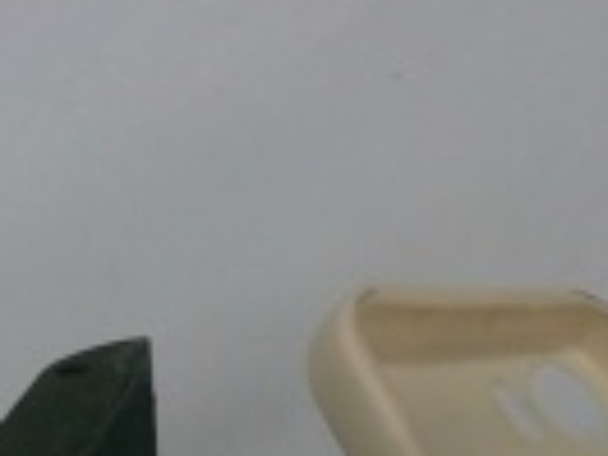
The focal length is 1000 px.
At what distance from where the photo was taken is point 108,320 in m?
0.269

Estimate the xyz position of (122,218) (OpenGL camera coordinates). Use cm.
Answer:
(-5.2, 0.2, -29.1)

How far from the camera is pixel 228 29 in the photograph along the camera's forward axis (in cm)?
34.4

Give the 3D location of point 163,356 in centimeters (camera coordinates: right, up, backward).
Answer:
(-3.7, -3.4, -26.3)

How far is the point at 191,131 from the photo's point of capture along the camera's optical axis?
0.315 metres

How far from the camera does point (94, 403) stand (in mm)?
85

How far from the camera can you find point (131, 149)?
30.7 cm

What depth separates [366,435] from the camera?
141 millimetres

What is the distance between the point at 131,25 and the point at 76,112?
43mm

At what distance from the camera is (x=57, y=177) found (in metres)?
0.298

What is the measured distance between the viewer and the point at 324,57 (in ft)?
1.119

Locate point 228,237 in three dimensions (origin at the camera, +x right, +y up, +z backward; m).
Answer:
(-0.022, -0.003, -0.290)

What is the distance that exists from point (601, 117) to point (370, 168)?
8.5 cm

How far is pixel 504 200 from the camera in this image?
12.21 inches

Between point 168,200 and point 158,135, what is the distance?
2.5 centimetres

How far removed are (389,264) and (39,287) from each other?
0.323ft
